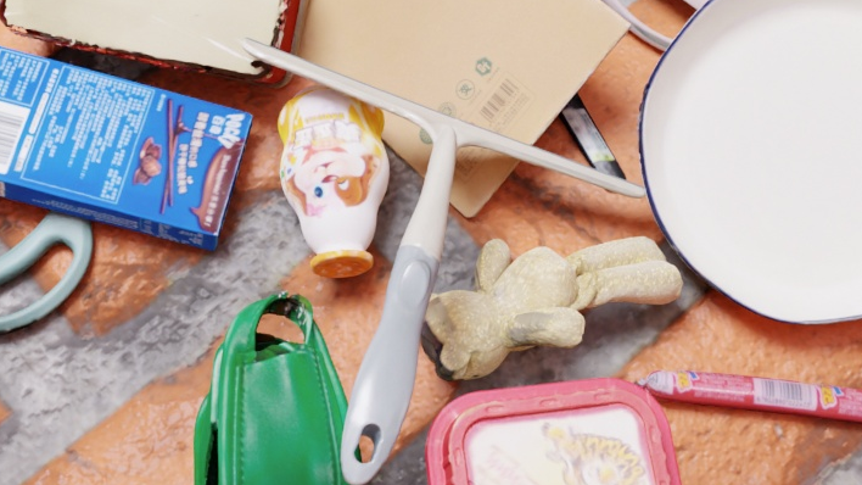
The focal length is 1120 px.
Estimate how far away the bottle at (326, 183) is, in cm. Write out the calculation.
Endpoints: (332, 89), (337, 278)
Real size ≈ 10.9 cm
Apparent size = √((337 − 332)² + (278 − 89)²) = 189 px
Depth = focal length × real size ÷ apparent size = 1120 × 10.9 ÷ 189 = 64.6 cm
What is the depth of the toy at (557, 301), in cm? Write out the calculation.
Endpoints: (425, 349), (676, 267)
Real size ≈ 14.9 cm
Apparent size = √((676 − 425)² + (349 − 267)²) = 264 px
Depth = focal length × real size ÷ apparent size = 1120 × 14.9 ÷ 264 = 63.2 cm
